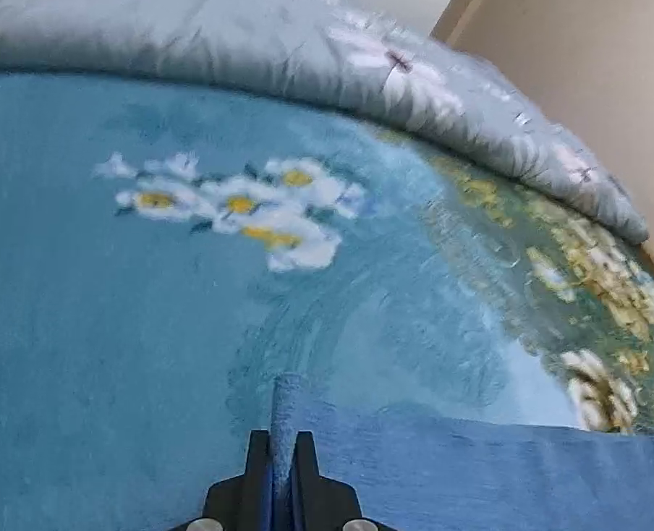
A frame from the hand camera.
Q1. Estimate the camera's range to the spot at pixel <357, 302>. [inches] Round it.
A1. 12 inches or so.

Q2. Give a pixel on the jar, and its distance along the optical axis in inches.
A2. This photo doesn't show any jar.

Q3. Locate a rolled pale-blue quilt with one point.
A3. <137, 11>

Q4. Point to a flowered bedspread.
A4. <14, 286>

